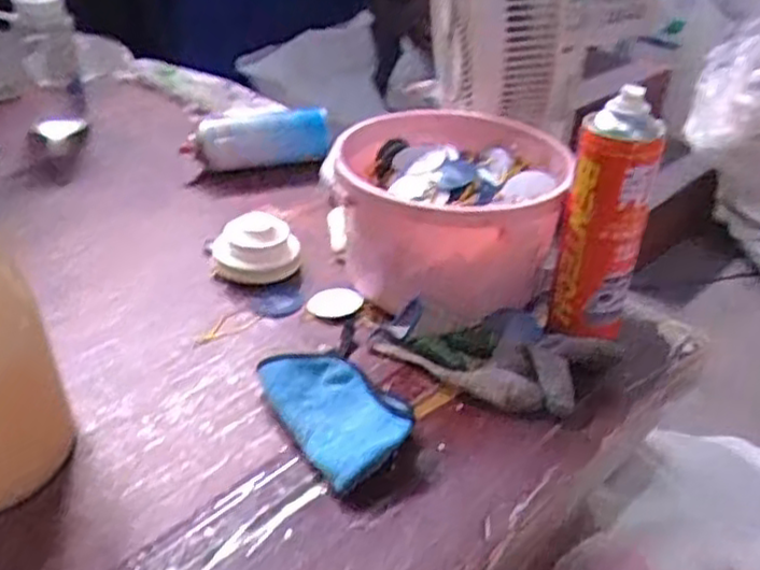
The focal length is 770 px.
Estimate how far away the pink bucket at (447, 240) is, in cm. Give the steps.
Edge pixels: (320, 174), (573, 174)
Physical size ~ 25.0 cm
Size in pixels = 573 - 320 = 253 px
Distance from the camera = focal length * physical size / size in pixels = 770 * 25.0 / 253 = 76.1 cm
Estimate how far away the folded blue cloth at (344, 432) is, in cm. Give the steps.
Edge pixels: (268, 357), (371, 474)
Physical size ~ 12.3 cm
Size in pixels = sqrt((371 - 268)**2 + (474 - 357)**2) = 156 px
Distance from the camera = focal length * physical size / size in pixels = 770 * 12.3 / 156 = 60.7 cm
